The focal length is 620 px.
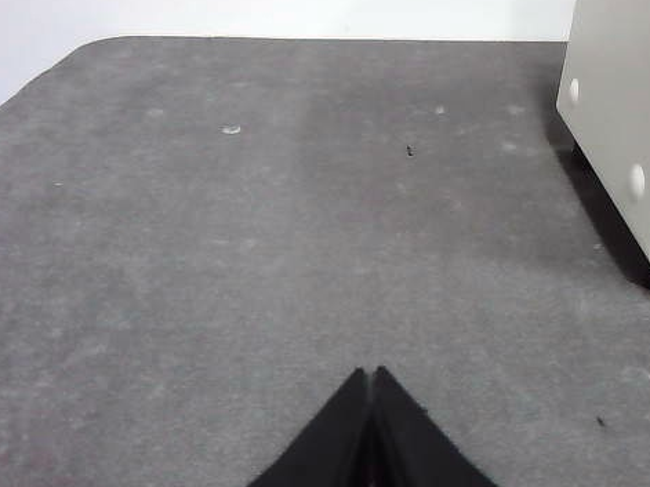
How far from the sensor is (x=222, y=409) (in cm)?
26.8

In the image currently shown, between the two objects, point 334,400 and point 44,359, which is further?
point 44,359

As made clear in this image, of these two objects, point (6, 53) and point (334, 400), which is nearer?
point (334, 400)

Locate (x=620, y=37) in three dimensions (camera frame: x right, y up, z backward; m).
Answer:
(0.162, 0.113, -0.334)

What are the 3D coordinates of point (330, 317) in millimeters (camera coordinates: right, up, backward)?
(3, -37, -313)

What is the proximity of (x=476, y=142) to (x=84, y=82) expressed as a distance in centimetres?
37.3

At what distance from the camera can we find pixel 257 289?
0.334 m

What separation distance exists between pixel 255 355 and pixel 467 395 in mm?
97

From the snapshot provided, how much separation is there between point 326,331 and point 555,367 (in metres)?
0.108

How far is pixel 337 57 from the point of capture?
25.86 inches

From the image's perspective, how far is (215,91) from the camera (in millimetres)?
578

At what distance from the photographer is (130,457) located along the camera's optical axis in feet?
0.821

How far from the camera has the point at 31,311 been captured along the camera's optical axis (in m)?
0.327

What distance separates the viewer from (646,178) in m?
0.301

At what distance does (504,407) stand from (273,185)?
228mm

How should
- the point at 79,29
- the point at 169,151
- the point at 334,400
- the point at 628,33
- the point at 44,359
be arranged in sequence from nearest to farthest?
the point at 334,400
the point at 44,359
the point at 628,33
the point at 169,151
the point at 79,29

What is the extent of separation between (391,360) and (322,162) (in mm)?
206

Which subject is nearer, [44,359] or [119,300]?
[44,359]

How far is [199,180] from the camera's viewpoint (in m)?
0.438

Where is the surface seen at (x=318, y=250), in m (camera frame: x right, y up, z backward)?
(-0.004, -0.004, -0.362)

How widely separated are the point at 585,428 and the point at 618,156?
6.27 inches

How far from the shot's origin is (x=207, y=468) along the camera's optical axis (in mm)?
244

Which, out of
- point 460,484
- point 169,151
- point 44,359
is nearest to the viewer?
point 460,484
